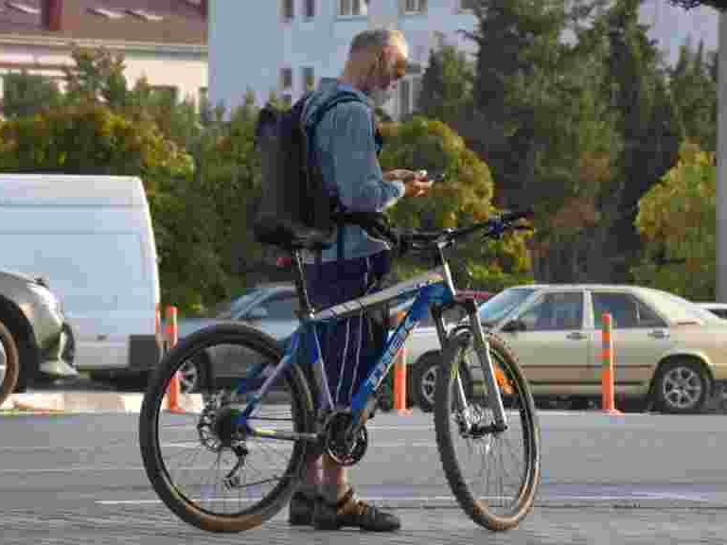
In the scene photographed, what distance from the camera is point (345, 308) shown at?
8.51 meters

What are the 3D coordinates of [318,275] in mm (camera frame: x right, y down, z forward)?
(-152, 11, 8610)

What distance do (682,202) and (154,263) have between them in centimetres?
2504

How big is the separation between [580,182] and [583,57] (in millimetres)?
3451

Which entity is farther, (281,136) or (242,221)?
(242,221)

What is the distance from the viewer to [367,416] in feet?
27.9

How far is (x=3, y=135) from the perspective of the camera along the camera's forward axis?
4532 cm

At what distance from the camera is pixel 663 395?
87.0 ft

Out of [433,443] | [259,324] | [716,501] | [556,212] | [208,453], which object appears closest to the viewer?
[208,453]

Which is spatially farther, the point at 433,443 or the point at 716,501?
the point at 433,443

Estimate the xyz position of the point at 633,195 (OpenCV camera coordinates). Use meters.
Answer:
(7.98, -2.28, 75.43)

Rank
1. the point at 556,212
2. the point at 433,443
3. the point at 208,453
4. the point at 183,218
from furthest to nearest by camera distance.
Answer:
the point at 556,212 → the point at 183,218 → the point at 433,443 → the point at 208,453

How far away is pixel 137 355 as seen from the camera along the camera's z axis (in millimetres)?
25253

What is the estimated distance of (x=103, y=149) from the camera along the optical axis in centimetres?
4313

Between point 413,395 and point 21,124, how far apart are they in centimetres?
2076

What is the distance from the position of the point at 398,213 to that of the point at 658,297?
20.8 meters

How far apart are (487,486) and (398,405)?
14.1 m

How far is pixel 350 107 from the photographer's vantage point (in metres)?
8.52

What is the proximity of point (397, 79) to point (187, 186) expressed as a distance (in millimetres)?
35098

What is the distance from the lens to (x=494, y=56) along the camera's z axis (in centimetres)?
6799

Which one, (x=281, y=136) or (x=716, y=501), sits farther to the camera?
(x=716, y=501)

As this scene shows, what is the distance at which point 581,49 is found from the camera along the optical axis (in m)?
68.9

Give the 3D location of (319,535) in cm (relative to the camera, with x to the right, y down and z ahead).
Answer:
(-15, 87, 851)
